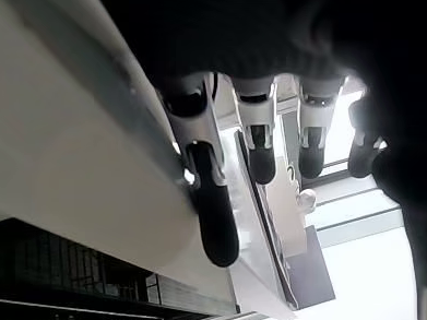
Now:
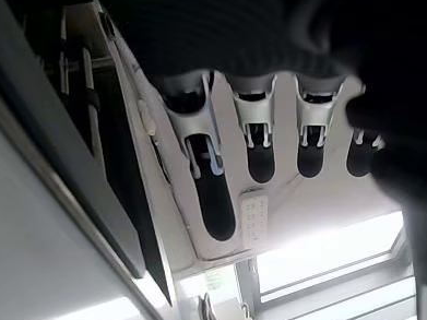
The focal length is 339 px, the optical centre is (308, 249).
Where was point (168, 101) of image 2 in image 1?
on the gripper
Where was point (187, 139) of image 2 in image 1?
on the gripper
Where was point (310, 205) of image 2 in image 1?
hidden
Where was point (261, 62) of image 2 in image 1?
on the gripper
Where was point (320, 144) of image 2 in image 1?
on the gripper
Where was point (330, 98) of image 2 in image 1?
on the gripper
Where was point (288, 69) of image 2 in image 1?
on the gripper
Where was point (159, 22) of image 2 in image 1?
on the gripper
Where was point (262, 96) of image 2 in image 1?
on the gripper
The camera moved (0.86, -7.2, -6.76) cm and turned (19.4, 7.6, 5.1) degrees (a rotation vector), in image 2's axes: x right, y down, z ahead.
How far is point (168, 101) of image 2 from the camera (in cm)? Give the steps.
In image 1: it moves with the camera, so can't triangulate
Estimated depth ≈ 11.0 cm
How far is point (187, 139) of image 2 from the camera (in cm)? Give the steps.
In image 1: it moves with the camera, so can't triangulate
Estimated depth ≈ 12.6 cm
